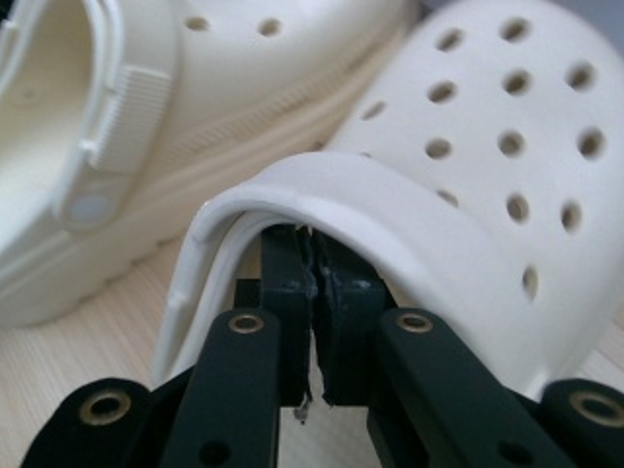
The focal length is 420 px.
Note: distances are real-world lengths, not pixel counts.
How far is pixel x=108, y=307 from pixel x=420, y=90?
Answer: The estimated distance from pixel x=420, y=90 to pixel x=108, y=307 is 16.3 cm.
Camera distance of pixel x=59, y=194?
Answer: From the lens, pixel x=59, y=194 is about 13.6 cm away.
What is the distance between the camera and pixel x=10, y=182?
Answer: Pixel x=10, y=182 has a depth from the camera of 18.0 cm.
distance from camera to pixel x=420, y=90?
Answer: Looking through the camera, pixel x=420, y=90 is about 11.9 cm away.
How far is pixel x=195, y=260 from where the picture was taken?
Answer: In this image, the depth of pixel x=195, y=260 is roughly 10.5 cm.
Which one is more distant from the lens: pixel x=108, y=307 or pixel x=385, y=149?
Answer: Seen from the camera, of pixel x=108, y=307 and pixel x=385, y=149 the further one is pixel x=108, y=307.
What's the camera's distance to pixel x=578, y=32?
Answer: The distance from the camera to pixel x=578, y=32 is 11.9 cm.
